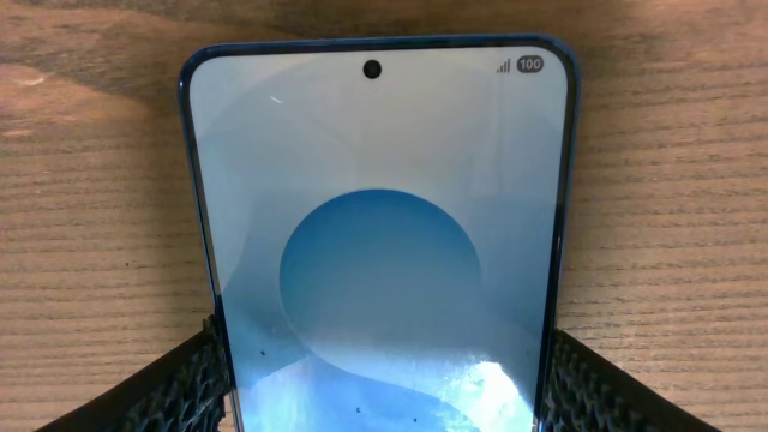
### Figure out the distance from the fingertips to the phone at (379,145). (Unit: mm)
The gap is 52mm.

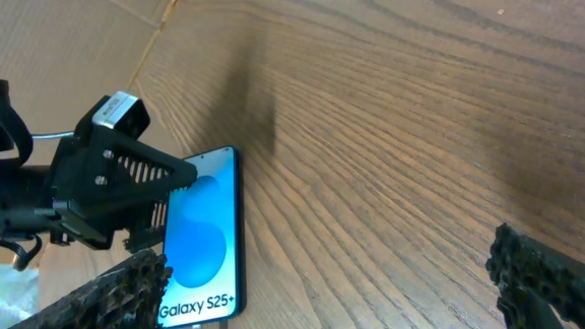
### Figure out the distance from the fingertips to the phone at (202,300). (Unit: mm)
The gap is 218mm.

